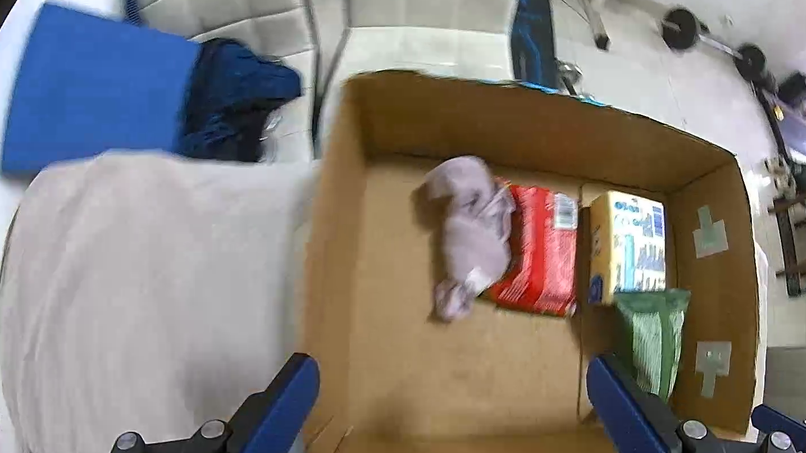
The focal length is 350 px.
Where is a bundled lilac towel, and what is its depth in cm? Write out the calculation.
Pixel: (478, 222)
Endpoints: (467, 156), (477, 294)
Size in the image = sqrt((477 - 467)**2 + (294 - 156)**2) = 138 px
Physical size ~ 10.4 cm
Depth = focal length * physical size / size in the image = 350 * 10.4 / 138 = 26.4 cm
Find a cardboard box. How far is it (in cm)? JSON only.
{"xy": [469, 412], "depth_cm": 26.4}
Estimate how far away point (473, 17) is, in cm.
67.6
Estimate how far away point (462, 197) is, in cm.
25.5
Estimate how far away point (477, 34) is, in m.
0.724
